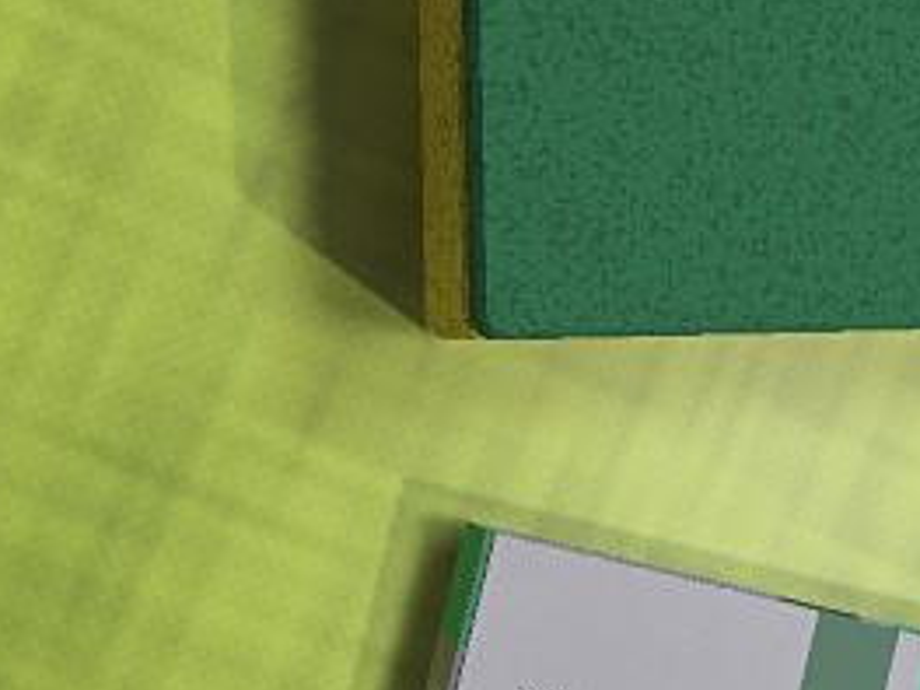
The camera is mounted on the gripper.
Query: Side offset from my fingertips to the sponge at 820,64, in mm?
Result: 55 millimetres to the right
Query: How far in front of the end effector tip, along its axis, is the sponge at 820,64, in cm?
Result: 8.7 centimetres
